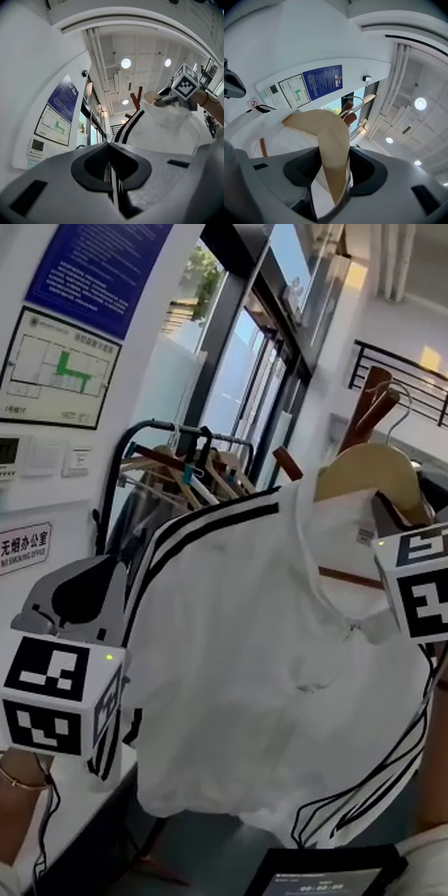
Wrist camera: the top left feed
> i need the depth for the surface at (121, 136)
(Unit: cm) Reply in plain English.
Along the camera's viewing axis, the surface at (121, 136) is 17.7cm out.
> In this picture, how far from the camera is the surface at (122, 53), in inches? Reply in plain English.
The surface at (122, 53) appears at a camera distance of 117.9in.
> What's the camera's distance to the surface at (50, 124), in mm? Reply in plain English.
From where the picture was taken, the surface at (50, 124) is about 323mm away.
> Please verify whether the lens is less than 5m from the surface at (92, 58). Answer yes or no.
Yes.
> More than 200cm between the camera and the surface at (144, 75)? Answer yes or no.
Yes.
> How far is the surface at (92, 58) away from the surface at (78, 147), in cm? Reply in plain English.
From the surface at (92, 58) to the surface at (78, 147) it is 311.1cm.
